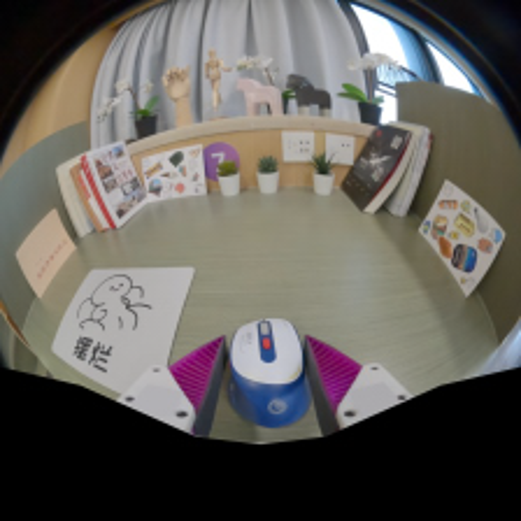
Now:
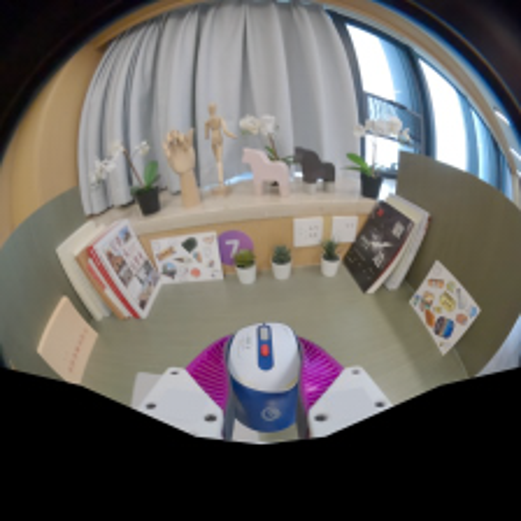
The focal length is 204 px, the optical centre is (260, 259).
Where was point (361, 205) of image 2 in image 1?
[358, 128]
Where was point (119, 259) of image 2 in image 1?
[107, 169]
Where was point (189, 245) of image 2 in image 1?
[176, 159]
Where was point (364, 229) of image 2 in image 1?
[362, 152]
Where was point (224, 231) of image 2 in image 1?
[210, 143]
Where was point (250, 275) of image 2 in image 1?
[232, 186]
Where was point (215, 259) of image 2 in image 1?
[199, 172]
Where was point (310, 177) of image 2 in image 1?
[303, 101]
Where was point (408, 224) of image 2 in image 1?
[405, 135]
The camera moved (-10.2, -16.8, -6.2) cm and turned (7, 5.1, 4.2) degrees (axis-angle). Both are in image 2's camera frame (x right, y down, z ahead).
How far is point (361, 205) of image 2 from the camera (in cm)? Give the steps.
Same point in image 1: (358, 128)
Lens distortion: too large to triangulate
Depth by eye ~ 56.0 cm
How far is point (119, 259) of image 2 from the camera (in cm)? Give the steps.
Same point in image 1: (107, 169)
Lens distortion: too large to triangulate
Depth by eye ~ 44.1 cm
